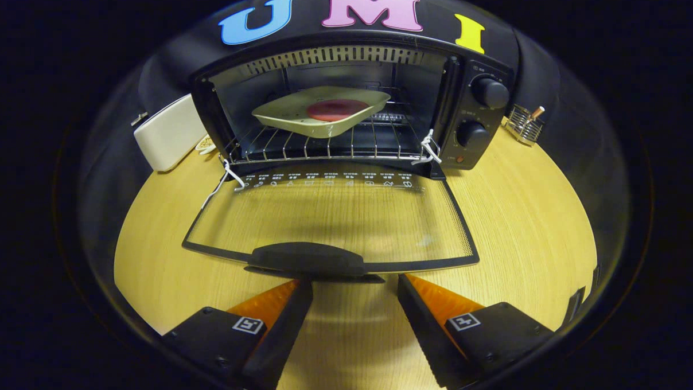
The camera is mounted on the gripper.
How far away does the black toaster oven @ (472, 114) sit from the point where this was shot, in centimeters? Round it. That's 15 cm.
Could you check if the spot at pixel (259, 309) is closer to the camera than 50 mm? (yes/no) No
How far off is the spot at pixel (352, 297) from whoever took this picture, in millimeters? 139 mm from the camera.
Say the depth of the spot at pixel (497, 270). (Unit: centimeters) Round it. It's 14 cm away.
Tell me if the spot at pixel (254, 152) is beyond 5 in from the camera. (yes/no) Yes
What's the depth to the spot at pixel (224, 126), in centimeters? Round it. It's roughly 18 cm from the lens.
